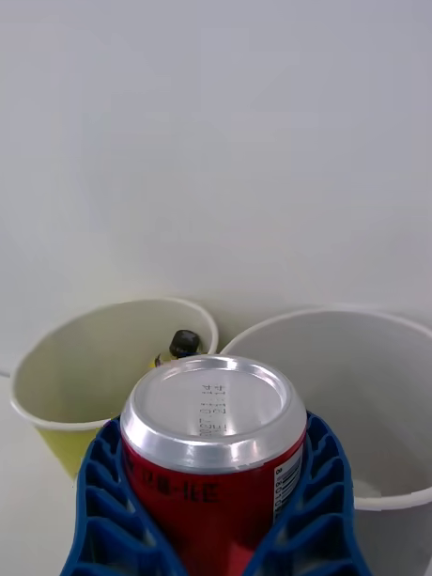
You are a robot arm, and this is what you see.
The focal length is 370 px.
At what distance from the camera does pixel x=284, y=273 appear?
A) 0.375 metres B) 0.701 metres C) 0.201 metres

A) 0.375 metres

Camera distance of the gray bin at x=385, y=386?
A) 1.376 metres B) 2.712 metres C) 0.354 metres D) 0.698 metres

C) 0.354 metres

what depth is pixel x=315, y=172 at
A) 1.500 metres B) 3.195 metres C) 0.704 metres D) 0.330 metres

D) 0.330 metres

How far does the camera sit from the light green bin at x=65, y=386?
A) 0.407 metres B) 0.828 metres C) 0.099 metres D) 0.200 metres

A) 0.407 metres

